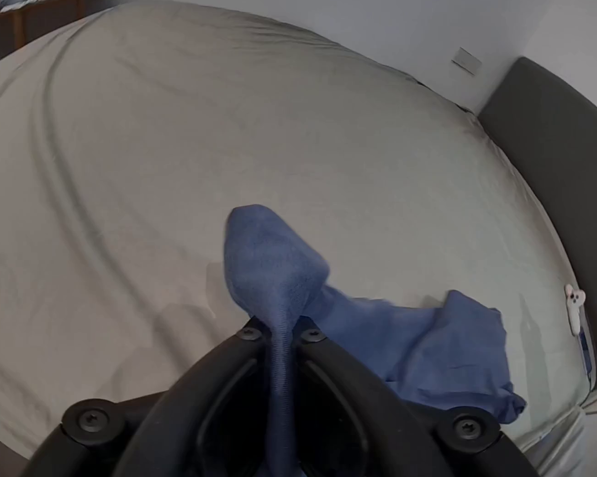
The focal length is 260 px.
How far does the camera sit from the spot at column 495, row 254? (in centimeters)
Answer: about 44.4 cm
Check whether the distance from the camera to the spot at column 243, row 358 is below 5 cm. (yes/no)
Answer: no
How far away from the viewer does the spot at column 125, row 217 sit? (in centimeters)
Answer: about 23.7 cm
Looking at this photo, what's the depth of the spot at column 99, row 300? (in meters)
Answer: about 0.187 m
